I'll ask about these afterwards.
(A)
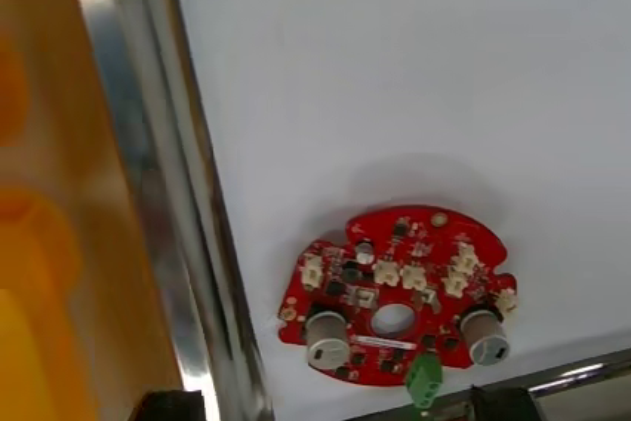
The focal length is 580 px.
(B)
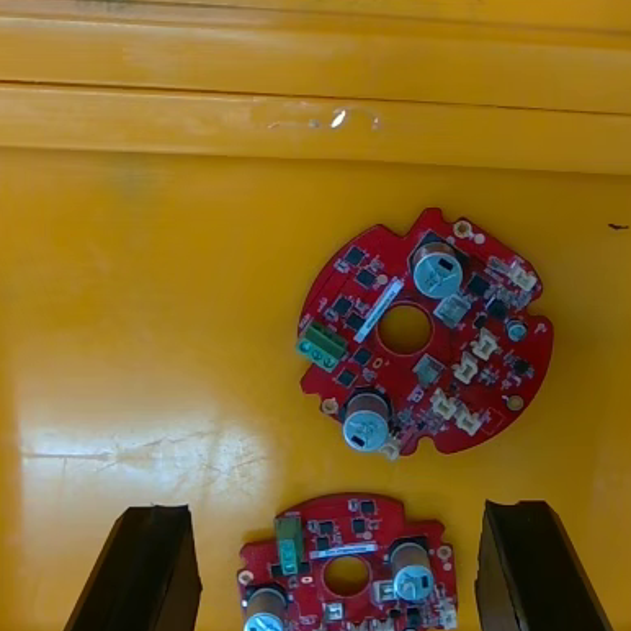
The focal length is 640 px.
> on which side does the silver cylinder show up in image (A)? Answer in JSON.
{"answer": "right"}
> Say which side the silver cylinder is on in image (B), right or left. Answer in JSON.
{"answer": "right"}
